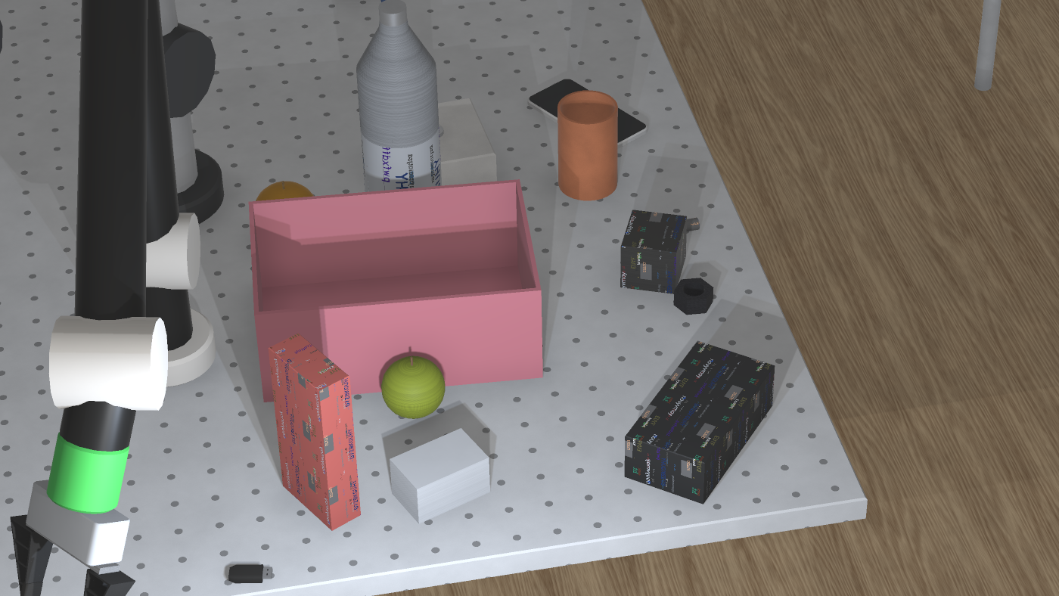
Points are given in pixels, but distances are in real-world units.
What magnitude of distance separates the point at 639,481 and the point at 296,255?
50.1cm

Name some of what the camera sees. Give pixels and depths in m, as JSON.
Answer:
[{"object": "plug", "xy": [249, 573], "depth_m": 2.471}, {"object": "block", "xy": [439, 476], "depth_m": 2.522}]

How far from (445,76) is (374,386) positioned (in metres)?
0.61

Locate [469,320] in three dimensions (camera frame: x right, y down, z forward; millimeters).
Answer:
(-63, 23, 2650)

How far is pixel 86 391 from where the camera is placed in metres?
2.15

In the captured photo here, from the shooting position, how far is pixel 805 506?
8.357 feet

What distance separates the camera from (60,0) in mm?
3330

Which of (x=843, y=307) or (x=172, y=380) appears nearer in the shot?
(x=172, y=380)

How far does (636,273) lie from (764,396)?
0.26 metres

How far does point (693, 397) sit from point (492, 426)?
21.7 centimetres

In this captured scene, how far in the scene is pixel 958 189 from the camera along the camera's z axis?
398.5 cm

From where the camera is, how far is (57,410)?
8.803 feet

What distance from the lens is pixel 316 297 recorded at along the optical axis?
2.82 m

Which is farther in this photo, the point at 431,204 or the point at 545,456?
the point at 431,204

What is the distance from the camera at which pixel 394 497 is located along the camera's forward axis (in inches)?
101.11

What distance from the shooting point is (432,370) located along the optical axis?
8.651 ft

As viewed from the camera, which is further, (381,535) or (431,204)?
(431,204)

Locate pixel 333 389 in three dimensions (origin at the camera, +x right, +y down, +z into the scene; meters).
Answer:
(-0.188, 0.088, 2.427)
